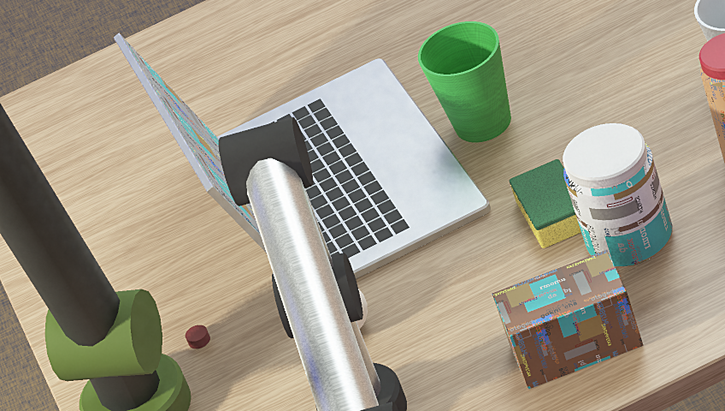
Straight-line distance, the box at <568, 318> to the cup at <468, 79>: 0.37 meters.
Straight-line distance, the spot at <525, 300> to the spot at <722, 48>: 0.33 meters.
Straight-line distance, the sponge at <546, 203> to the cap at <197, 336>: 0.38 meters.
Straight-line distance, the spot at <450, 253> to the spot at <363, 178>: 0.16 meters.
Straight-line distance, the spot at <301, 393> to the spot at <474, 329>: 0.18 meters.
